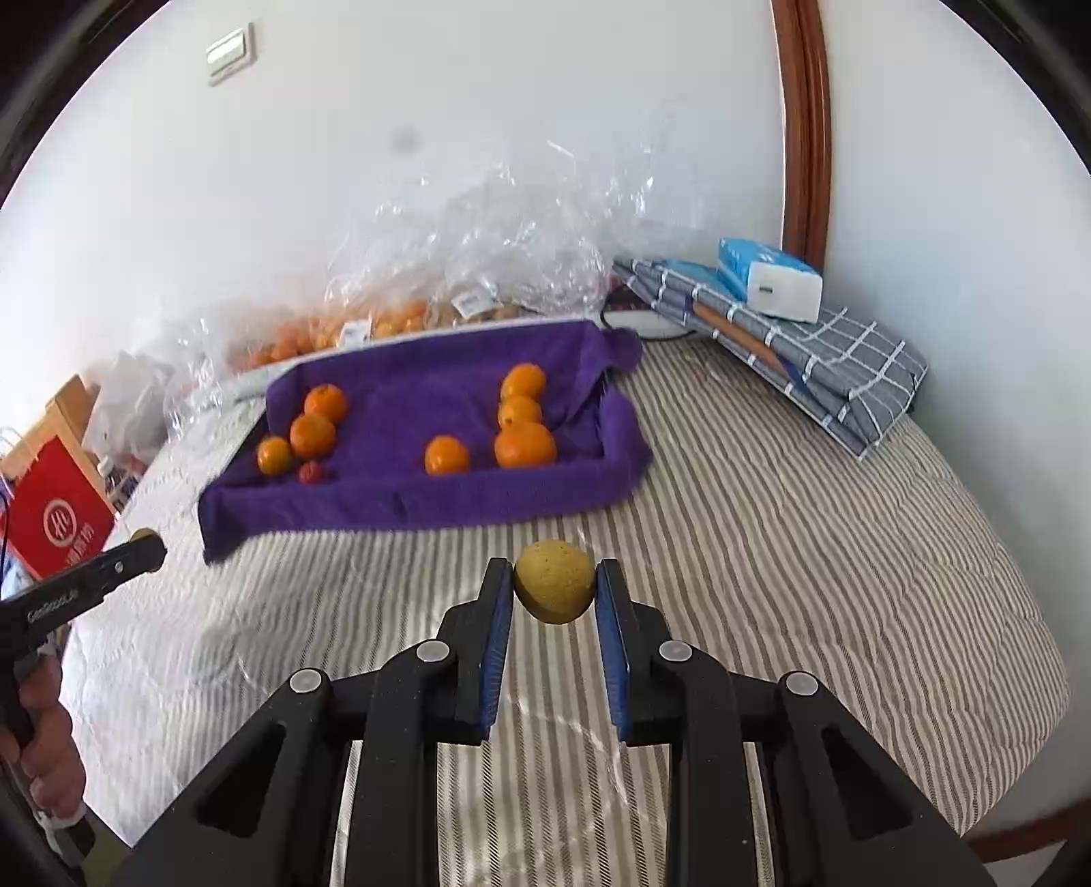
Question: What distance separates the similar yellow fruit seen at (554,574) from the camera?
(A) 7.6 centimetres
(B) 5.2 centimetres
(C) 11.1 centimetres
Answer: C

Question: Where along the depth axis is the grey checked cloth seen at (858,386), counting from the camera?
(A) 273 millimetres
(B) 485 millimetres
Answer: A

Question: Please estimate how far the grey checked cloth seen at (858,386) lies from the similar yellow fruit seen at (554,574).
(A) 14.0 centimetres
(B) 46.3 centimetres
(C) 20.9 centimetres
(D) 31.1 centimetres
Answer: D

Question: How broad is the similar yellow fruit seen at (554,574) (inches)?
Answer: 0.9 inches

